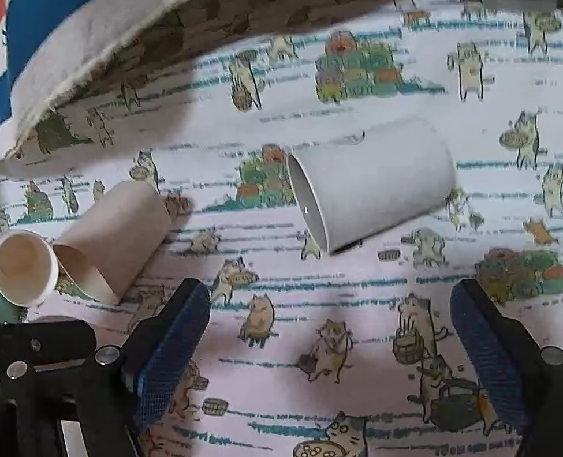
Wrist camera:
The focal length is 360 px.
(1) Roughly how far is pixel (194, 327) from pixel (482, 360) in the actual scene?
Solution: 85 mm
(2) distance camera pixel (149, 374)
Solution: 78 mm
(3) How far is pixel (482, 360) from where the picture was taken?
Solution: 81 mm
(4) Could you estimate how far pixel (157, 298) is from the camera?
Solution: 286 mm
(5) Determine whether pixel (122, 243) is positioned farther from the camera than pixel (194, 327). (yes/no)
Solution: yes
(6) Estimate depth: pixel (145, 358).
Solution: 80 mm
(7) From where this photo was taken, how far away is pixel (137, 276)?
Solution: 314 mm
